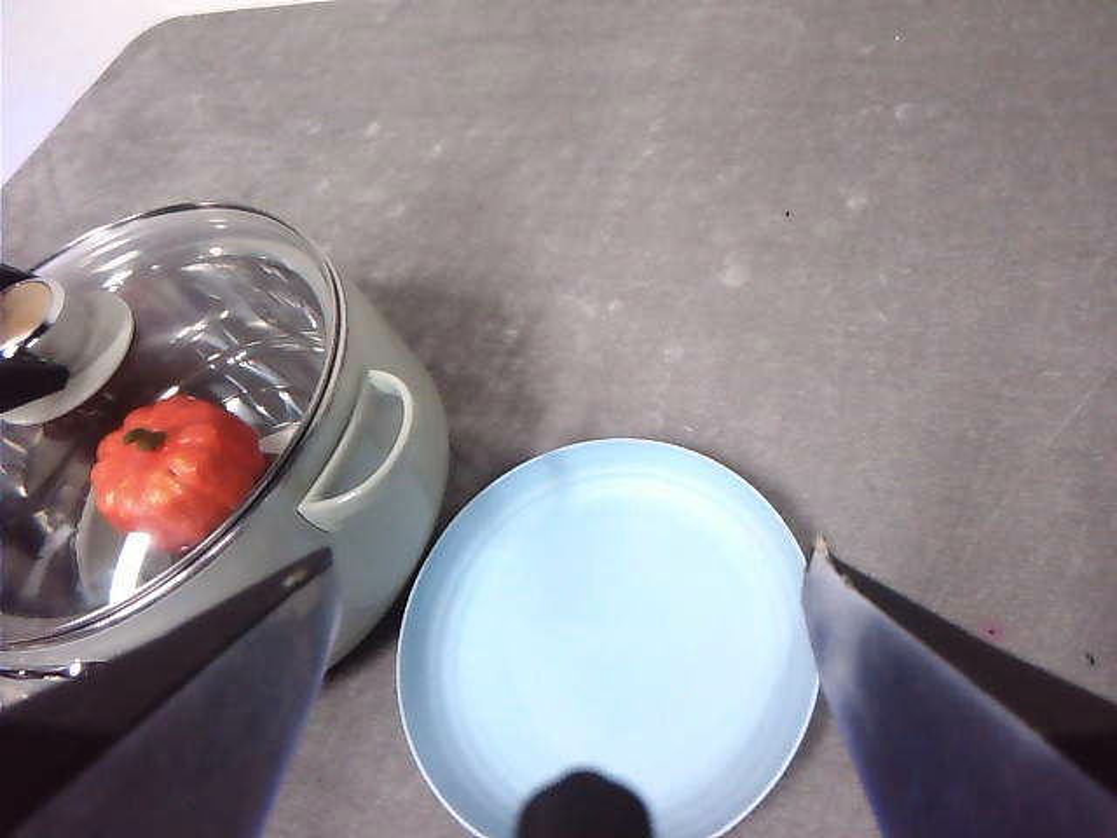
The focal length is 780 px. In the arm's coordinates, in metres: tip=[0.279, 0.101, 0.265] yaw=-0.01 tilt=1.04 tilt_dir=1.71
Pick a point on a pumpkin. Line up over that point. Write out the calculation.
Pumpkin: at (177, 468)
Where the gripper would land: (710, 834)
Offset right in the picture ≈ -0.229 m
Offset up in the picture ≈ 0.147 m
Picture right, in the arm's axes = (cos(yaw), sin(yaw)) = (cos(-0.01), sin(-0.01)) = (1.000, -0.010)
Picture up, in the arm's axes = (-sin(yaw), cos(yaw)) = (0.010, 1.000)
Move = offset right · picture right + offset up · picture up = -0.229 · (1.000, -0.010) + 0.147 · (0.010, 1.000) = (-0.228, 0.149) m
Goal = tip + move = (0.279, 0.101) + (-0.228, 0.149) = (0.051, 0.250) m
Distance to move = √((-0.228)² + 0.149²) = 0.272 m
Lined up before moving (within 0.02 m)? 0.272 ≥ 0.02, so no
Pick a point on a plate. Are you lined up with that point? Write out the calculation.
Plate: at (611, 638)
Where the gripper would land: (710, 834)
Offset right in the picture ≈ -0.039 m
Offset up in the picture ≈ 0.085 m
Picture right, in the arm's axes = (cos(yaw), sin(yaw)) = (cos(-0.01), sin(-0.01)) = (1.000, -0.010)
Picture up, in the arm's axes = (-sin(yaw), cos(yaw)) = (0.010, 1.000)
Move = offset right · picture right + offset up · picture up = -0.039 · (1.000, -0.010) + 0.085 · (0.010, 1.000) = (-0.038, 0.085) m
Goal = tip + move = (0.279, 0.101) + (-0.038, 0.085) = (0.241, 0.186) m
Distance to move = √((-0.038)² + 0.085²) = 0.093 m
Lined up (within 0.02 m)? 0.093 ≥ 0.02, so no
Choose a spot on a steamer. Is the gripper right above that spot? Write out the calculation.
Steamer: at (393, 473)
Where the gripper would land: (710, 834)
Offset right in the picture ≈ -0.108 m
Offset up in the picture ≈ 0.116 m
Picture right, in the arm's axes = (cos(yaw), sin(yaw)) = (cos(-0.01), sin(-0.01)) = (1.000, -0.010)
Picture up, in the arm's axes = (-sin(yaw), cos(yaw)) = (0.010, 1.000)
Move = offset right · picture right + offset up · picture up = -0.108 · (1.000, -0.010) + 0.116 · (0.010, 1.000) = (-0.107, 0.117) m
Goal = tip + move = (0.279, 0.101) + (-0.107, 0.117) = (0.172, 0.218) m
Distance to move = √((-0.107)² + 0.117²) = 0.159 m
Lined up (within 0.02 m)? 0.159 ≥ 0.02, so no
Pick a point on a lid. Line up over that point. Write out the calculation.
Lid: at (212, 334)
Where the gripper would land: (710, 834)
Offset right in the picture ≈ -0.254 m
Offset up in the picture ≈ 0.250 m
Picture right, in the arm's axes = (cos(yaw), sin(yaw)) = (cos(-0.01), sin(-0.01)) = (1.000, -0.010)
Picture up, in the arm's axes = (-sin(yaw), cos(yaw)) = (0.010, 1.000)
Move = offset right · picture right + offset up · picture up = -0.254 · (1.000, -0.010) + 0.250 · (0.010, 1.000) = (-0.252, 0.253) m
Goal = tip + move = (0.279, 0.101) + (-0.252, 0.253) = (0.027, 0.354) m
Distance to move = √((-0.252)² + 0.253²) = 0.357 m
Lined up before moving (within 0.02 m)? 0.357 ≥ 0.02, so no
